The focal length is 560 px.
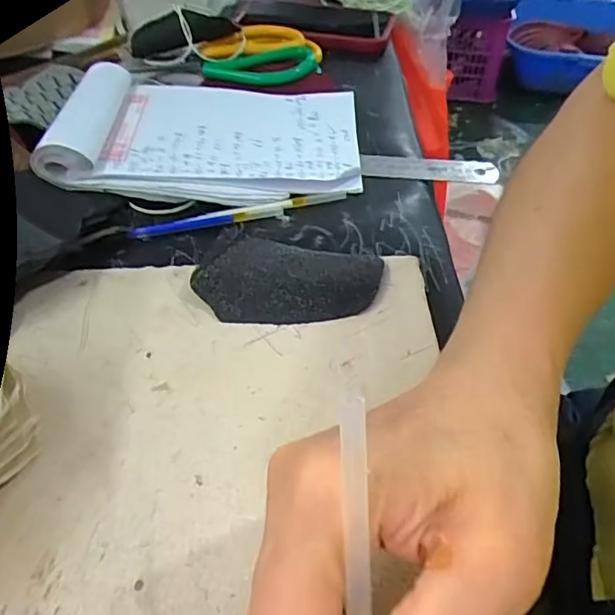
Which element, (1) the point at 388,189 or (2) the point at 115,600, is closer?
(2) the point at 115,600

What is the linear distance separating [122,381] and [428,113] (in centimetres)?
54.9

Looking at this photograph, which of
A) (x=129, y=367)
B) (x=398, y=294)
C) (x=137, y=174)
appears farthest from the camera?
(x=137, y=174)

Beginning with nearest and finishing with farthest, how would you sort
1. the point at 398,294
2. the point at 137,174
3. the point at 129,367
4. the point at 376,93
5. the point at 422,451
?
the point at 422,451 < the point at 129,367 < the point at 398,294 < the point at 137,174 < the point at 376,93

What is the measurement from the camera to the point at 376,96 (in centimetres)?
50.3

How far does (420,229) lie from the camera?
1.256 feet

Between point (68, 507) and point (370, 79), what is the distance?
440mm

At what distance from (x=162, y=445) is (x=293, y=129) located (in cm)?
29.5

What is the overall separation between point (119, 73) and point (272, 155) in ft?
0.511

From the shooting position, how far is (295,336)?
291mm

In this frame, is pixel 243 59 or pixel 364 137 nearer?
pixel 364 137

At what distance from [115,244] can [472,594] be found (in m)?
0.318

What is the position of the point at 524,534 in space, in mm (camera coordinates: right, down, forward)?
(51, 54, 132)

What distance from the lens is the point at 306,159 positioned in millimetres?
430

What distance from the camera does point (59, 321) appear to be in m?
0.302

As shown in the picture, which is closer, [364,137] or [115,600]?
[115,600]

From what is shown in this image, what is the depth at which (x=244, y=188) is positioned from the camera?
0.402 m

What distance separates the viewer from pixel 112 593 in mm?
210

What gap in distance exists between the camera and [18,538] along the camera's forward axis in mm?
225

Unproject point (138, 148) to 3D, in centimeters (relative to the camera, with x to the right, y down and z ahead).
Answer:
(-12.5, -11.8, 41.5)

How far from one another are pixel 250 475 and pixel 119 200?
24.6 cm

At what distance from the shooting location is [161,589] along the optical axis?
0.689 ft

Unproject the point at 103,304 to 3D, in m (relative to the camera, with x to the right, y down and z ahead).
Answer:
(-0.112, -0.001, 0.308)
